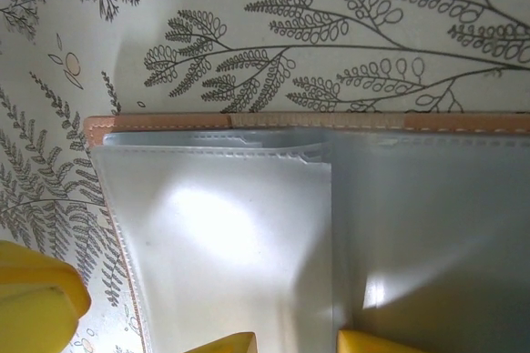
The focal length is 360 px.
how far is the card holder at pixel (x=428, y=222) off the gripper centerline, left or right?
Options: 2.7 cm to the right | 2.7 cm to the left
2.7 cm to the right
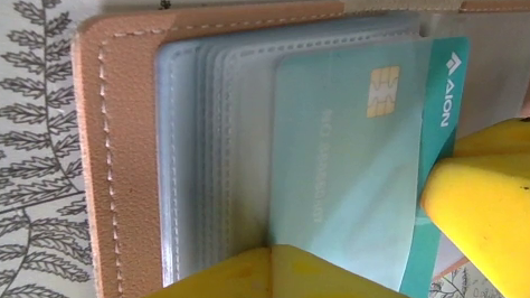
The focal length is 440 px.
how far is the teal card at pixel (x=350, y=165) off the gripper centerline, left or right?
1.7 cm to the right.
